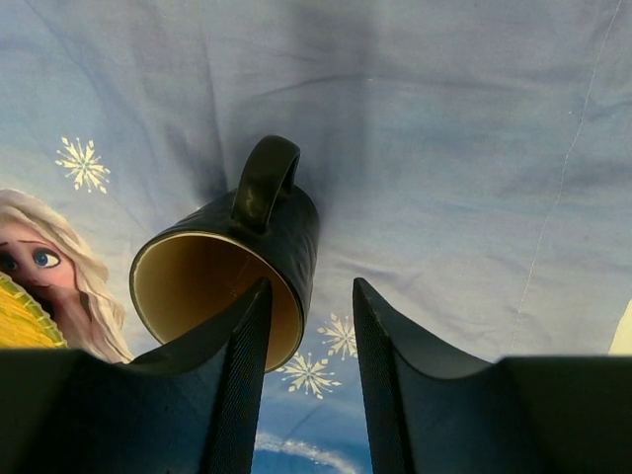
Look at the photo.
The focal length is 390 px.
Is the target, the round yellow woven plate at pixel (27, 326), left or right of where the fingers are?

left

how far do the fingers have to go forward to get to the round yellow woven plate at pixel (27, 326)

approximately 4.9 cm

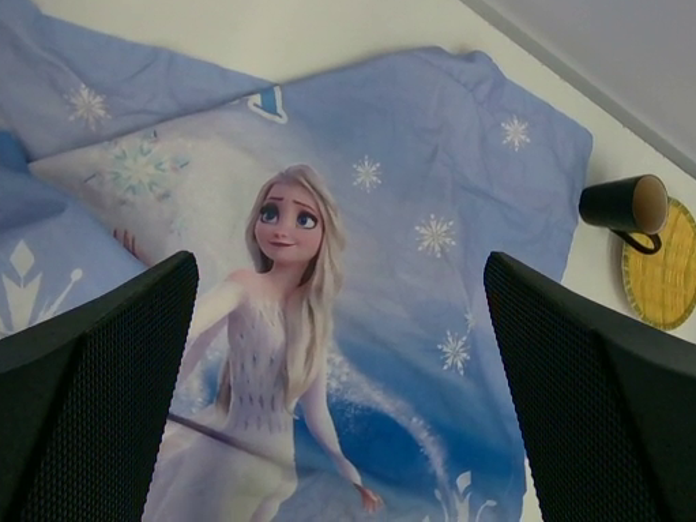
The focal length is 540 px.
Is the target, the blue cloth at pixel (0, 64), left or right of where the fingers are?

left

how far do the fingers have to go forward to get to the blue cloth at pixel (0, 64)

approximately 22.9 cm

